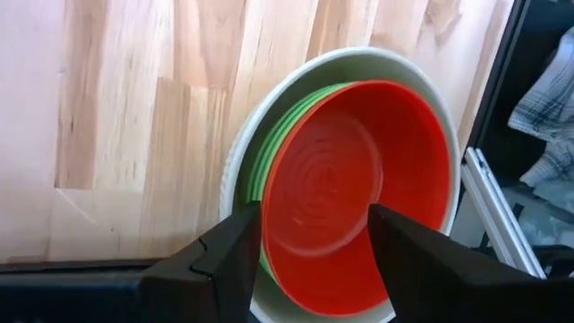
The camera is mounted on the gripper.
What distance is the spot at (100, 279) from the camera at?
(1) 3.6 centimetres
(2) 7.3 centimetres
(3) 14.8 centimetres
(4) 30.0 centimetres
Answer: 1
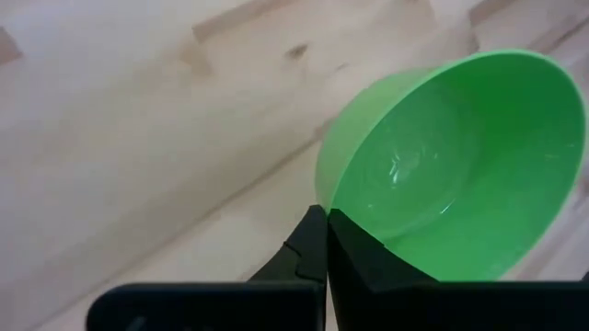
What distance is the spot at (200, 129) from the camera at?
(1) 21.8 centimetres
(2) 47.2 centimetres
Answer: 1
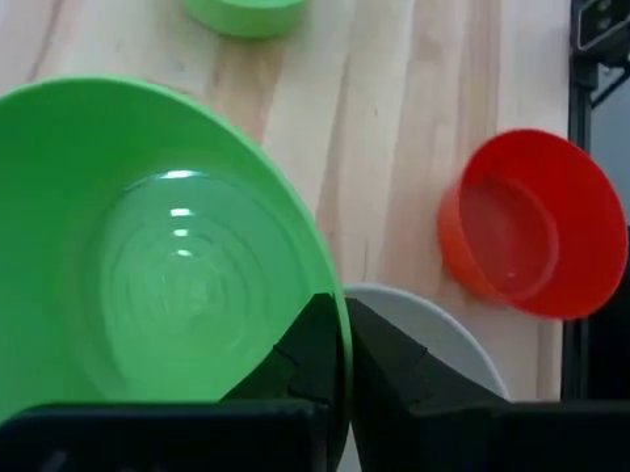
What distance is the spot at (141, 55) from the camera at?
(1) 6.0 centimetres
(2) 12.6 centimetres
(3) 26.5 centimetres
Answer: 3
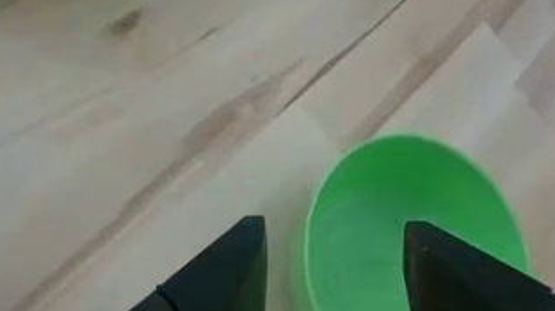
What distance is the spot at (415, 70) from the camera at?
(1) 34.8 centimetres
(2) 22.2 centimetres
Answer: 1
